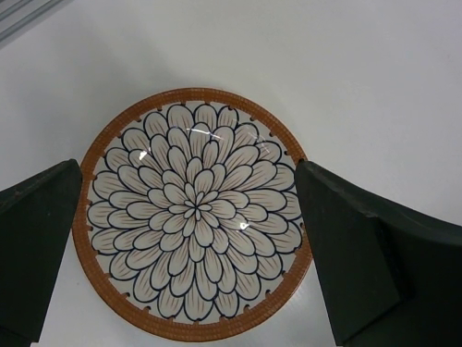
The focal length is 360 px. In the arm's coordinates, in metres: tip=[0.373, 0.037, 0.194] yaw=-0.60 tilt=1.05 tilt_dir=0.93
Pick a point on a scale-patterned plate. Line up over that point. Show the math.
Scale-patterned plate: at (191, 242)
Going straight down, the gripper lands at: (180, 181)
Error right in the image ≈ 0.010 m
Error up in the image ≈ -0.054 m
Image right, in the arm's axes = (cos(yaw), sin(yaw)) = (cos(-0.60), sin(-0.60)) = (0.825, -0.565)
Image up, in the arm's axes = (-sin(yaw), cos(yaw)) = (0.565, 0.825)
Move = error right × image right + error up × image up = 0.010 × (0.825, -0.565) + (-0.054) × (0.565, 0.825) = (-0.022, -0.050) m
Goal = tip + move = (0.373, 0.037) + (-0.022, -0.050) = (0.351, -0.013) m
Distance to move = √((-0.022)² + (-0.050)²) = 0.055 m
Already lined up (within 0.02 m)? 0.055 ≥ 0.02, so no
